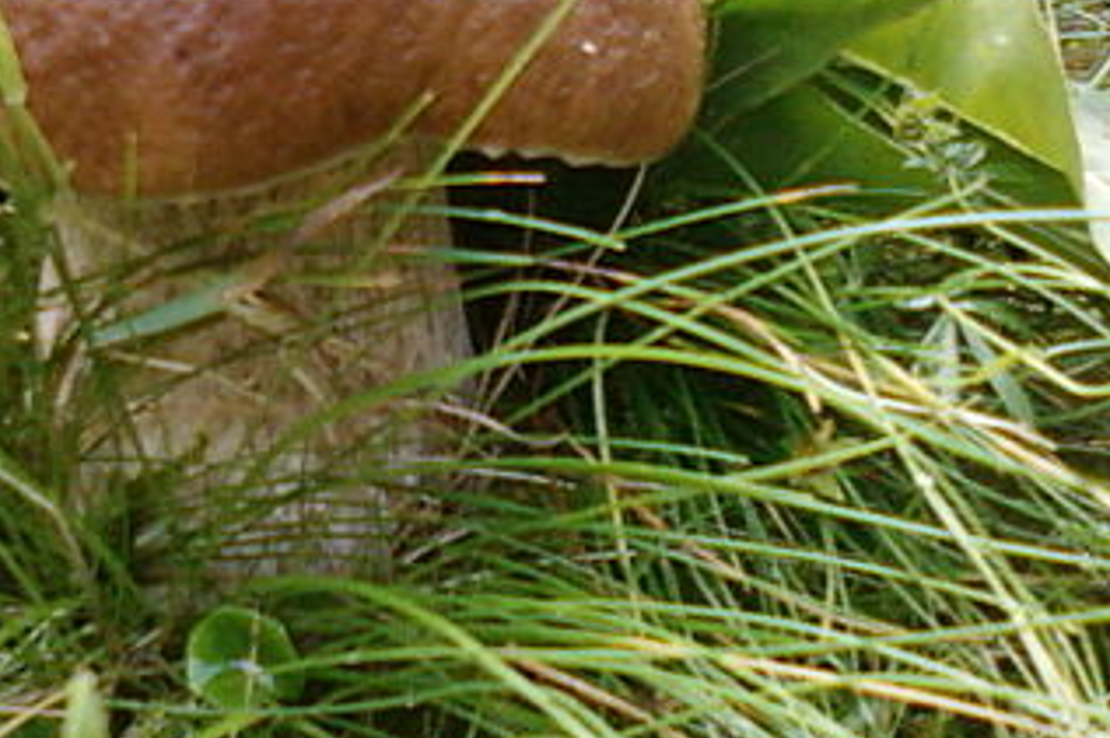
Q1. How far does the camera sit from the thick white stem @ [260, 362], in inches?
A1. The thick white stem @ [260, 362] sits about 13.8 inches away.

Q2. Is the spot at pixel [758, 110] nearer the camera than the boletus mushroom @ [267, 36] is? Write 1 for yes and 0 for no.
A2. 0

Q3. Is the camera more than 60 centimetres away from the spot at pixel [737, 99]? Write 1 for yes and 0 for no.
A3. 0

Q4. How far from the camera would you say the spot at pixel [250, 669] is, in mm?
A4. 326 millimetres, roughly.

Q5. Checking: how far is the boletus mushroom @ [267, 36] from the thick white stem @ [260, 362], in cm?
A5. Somewhere around 5.9 centimetres.

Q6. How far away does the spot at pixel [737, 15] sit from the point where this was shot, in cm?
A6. It's about 37.1 centimetres away.

